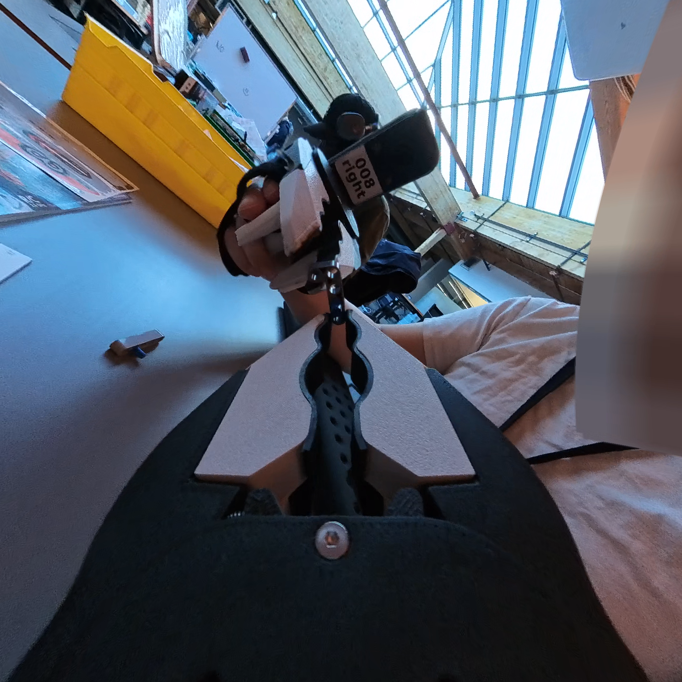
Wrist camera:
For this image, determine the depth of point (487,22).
175.9 inches
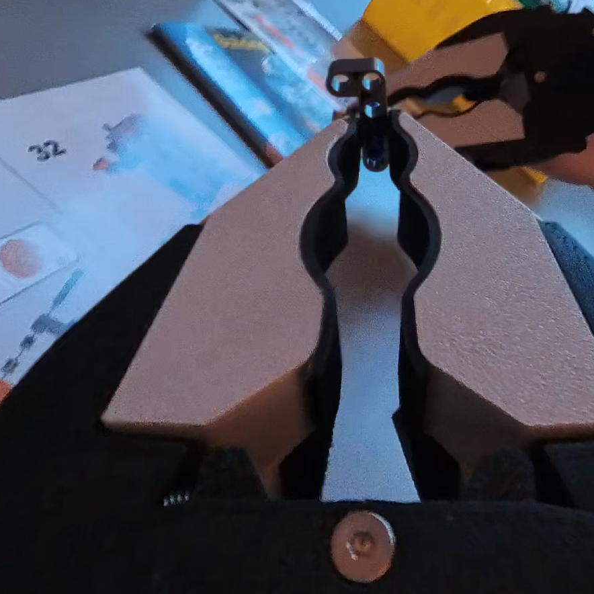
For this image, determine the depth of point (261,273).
3.5 inches
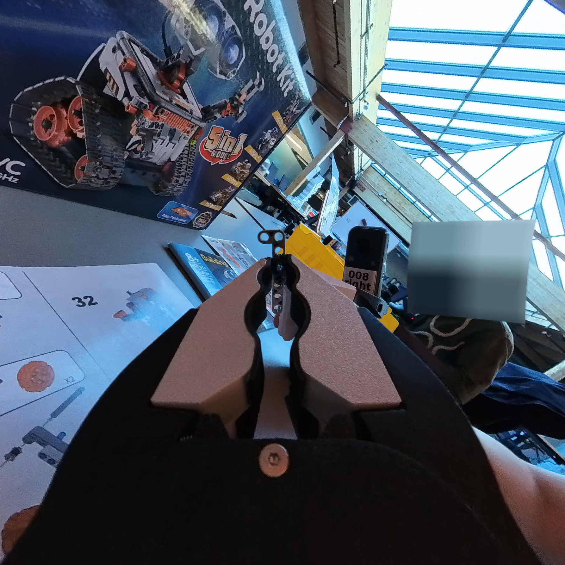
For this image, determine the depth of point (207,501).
1.8 inches
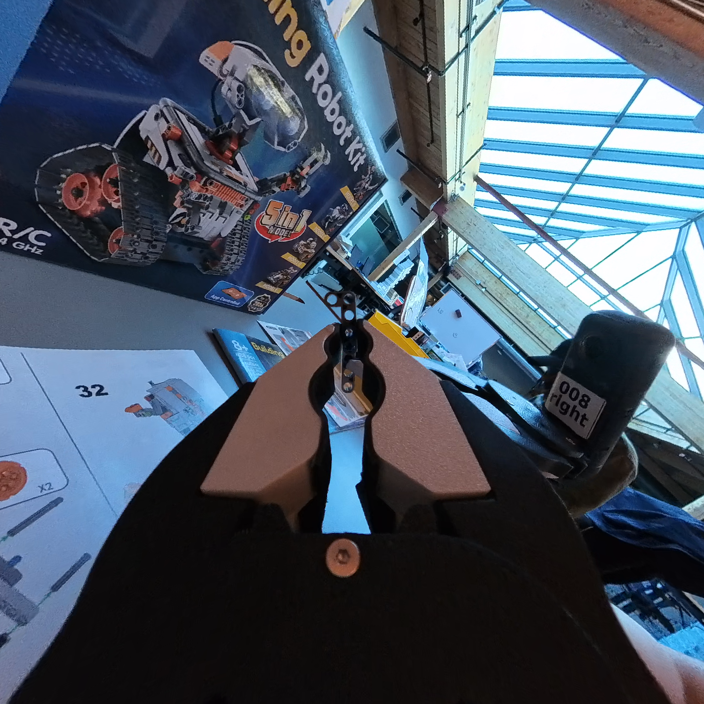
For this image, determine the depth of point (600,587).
2.0 inches
